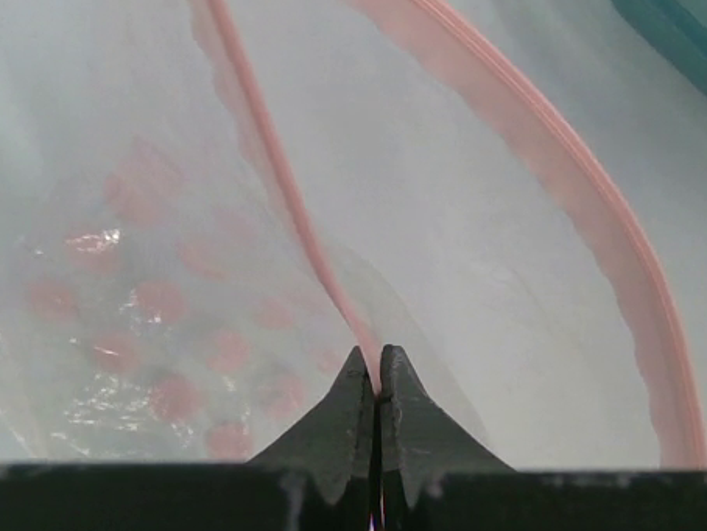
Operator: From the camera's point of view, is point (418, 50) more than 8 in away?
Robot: yes
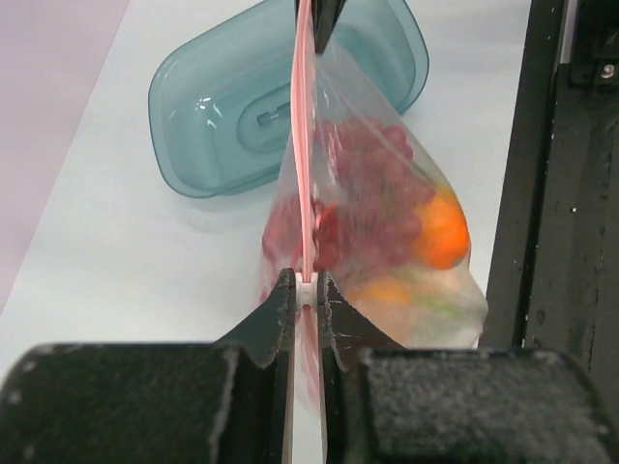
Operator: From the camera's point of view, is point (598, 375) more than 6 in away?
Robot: yes
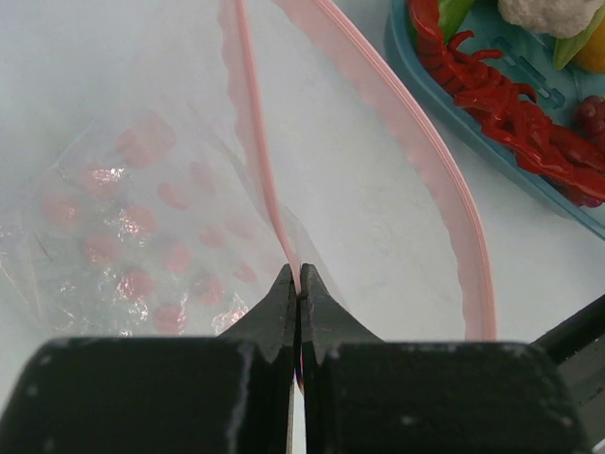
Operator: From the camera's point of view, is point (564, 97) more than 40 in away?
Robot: no
